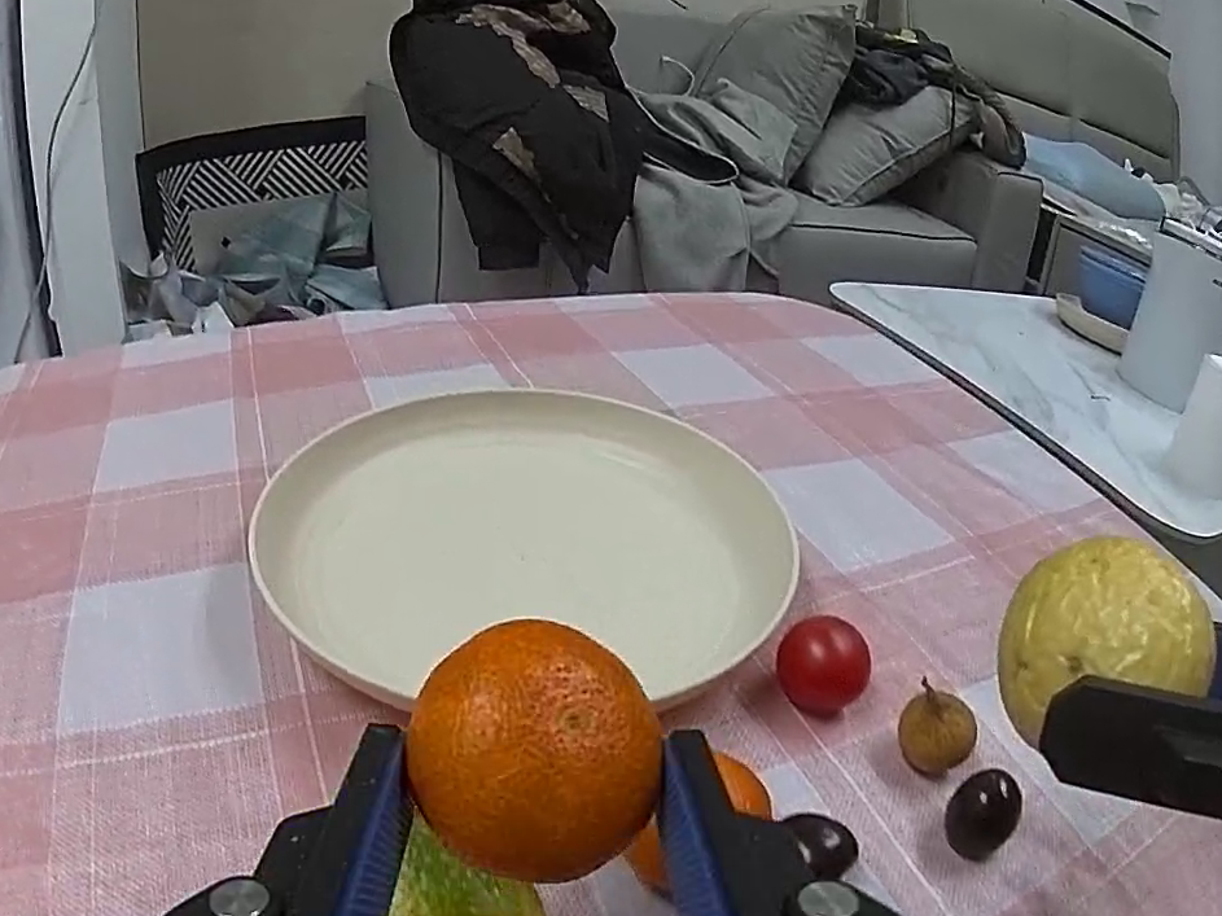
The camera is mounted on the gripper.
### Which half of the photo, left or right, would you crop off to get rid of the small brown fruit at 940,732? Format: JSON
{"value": "right"}

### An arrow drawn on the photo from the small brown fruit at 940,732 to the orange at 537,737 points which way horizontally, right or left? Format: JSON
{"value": "left"}

